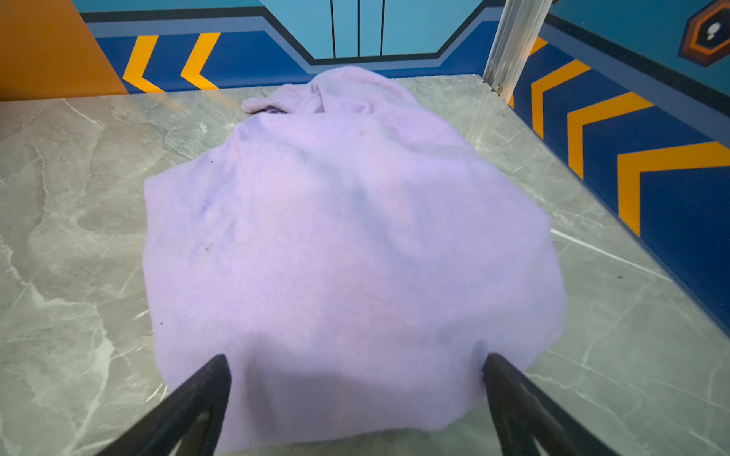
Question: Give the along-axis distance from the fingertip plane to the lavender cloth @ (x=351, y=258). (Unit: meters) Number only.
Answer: 0.03

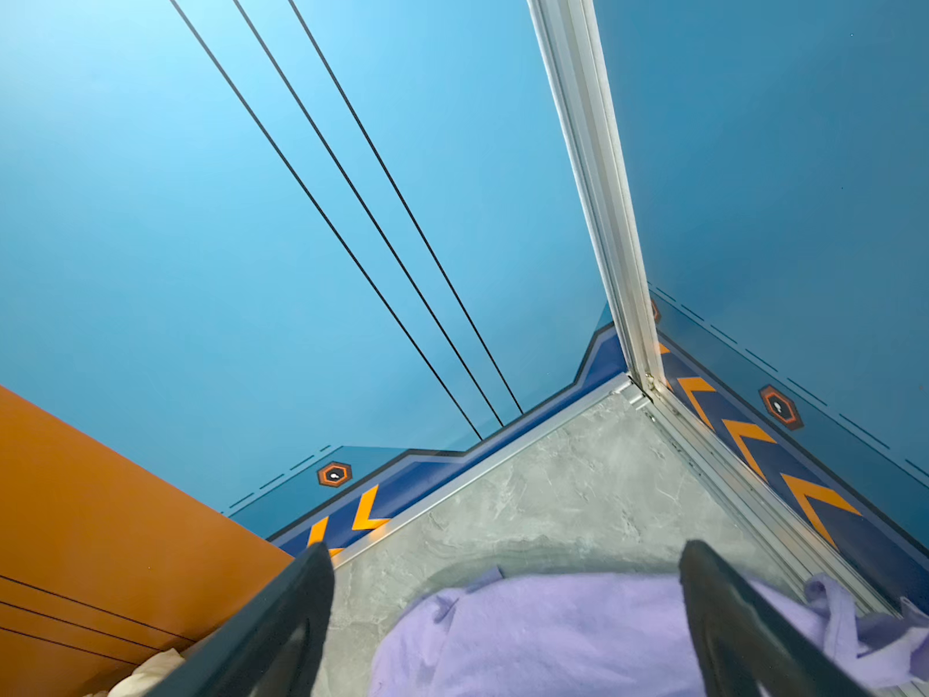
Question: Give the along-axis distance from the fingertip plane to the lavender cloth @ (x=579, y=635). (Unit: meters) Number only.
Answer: 0.15

